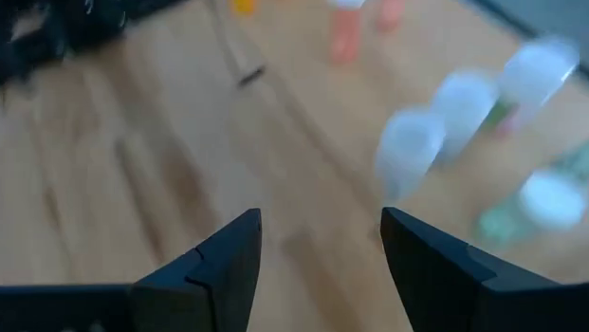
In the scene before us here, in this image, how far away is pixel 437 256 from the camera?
0.071 meters

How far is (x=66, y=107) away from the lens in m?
0.470

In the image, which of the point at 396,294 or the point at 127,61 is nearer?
the point at 396,294

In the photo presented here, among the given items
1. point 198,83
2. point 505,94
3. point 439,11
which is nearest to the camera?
point 505,94

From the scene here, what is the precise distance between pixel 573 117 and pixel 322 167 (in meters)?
0.240

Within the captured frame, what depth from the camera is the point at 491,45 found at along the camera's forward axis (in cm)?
26.6

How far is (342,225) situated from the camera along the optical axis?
35.5cm

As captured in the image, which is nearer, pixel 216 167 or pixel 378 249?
pixel 378 249

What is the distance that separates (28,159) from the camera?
0.434 meters

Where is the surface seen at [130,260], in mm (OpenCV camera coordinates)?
(-192, 111, 358)

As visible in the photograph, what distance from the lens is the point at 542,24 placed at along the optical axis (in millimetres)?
1443

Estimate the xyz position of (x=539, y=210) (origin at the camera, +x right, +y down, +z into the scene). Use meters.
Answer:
(0.115, 0.021, 0.142)

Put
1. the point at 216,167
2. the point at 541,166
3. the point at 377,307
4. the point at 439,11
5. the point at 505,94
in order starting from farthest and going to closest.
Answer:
the point at 216,167, the point at 377,307, the point at 439,11, the point at 541,166, the point at 505,94

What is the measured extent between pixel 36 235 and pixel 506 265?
1.612ft

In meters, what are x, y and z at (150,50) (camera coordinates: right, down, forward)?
(-0.239, -0.191, 0.508)

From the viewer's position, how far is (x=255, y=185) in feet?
1.268

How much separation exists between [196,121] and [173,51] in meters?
0.153

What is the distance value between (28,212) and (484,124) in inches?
20.73

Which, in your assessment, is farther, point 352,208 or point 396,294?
point 352,208

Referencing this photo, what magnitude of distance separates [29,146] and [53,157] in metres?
0.048

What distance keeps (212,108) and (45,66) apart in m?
0.318

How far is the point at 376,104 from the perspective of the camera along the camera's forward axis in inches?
9.83

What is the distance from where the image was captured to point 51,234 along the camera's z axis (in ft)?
1.252
